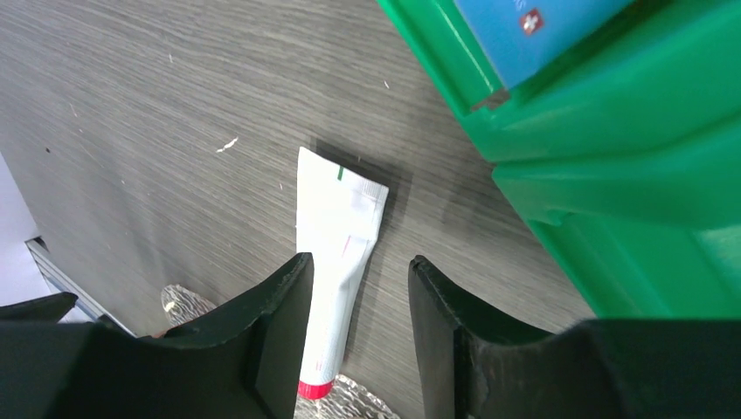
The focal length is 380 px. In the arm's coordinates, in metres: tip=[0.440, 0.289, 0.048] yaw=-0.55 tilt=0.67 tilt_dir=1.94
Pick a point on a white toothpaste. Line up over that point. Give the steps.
White toothpaste: pixel (341, 200)
Going straight down, the gripper lands at: (397, 225)
Error right in the image ≈ -0.020 m
Error up in the image ≈ 0.014 m
Image right, in the arm's axes = (cos(yaw), sin(yaw)) = (cos(-0.55), sin(-0.55)) = (0.853, -0.523)
Image up, in the arm's axes = (-sin(yaw), cos(yaw)) = (0.523, 0.853)
Move = error right * image right + error up * image up = -0.020 * (0.853, -0.523) + 0.014 * (0.523, 0.853) = (-0.010, 0.022) m
New position = tip + move = (0.440, 0.289) + (-0.010, 0.022) = (0.430, 0.311) m
Length of the move = sqrt((-0.010)^2 + 0.022^2) = 0.024 m
Lined up before the move (within 0.02 m)? 0.024 >= 0.02, so no
